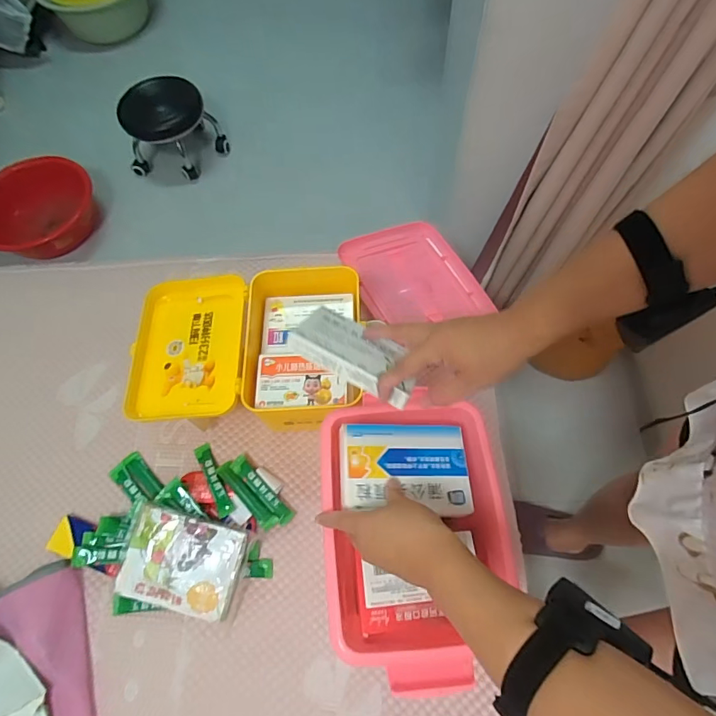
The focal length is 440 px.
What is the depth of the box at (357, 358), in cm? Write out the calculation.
Edges: (291, 331), (410, 397)
Real size: about 14.0 cm
Size in pixels = sqrt((410 - 291)^2 + (397 - 331)^2) = 136 px
Distance from the camera = focal length * real size / size in pixels = 440 * 14.0 / 136 = 45.3 cm
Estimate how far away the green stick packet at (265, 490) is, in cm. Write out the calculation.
Edges: (235, 458), (290, 521)
Real size: about 12.0 cm
Size in pixels = sqrt((290 - 235)^2 + (521 - 458)^2) = 84 px
Distance from the camera = focal length * real size / size in pixels = 440 * 12.0 / 84 = 62.9 cm
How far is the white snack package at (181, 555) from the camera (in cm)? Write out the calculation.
Edges: (127, 544), (239, 578)
Real size: about 15.1 cm
Size in pixels = sqrt((239 - 127)^2 + (578 - 544)^2) = 117 px
Distance from the camera = focal length * real size / size in pixels = 440 * 15.1 / 117 = 56.8 cm
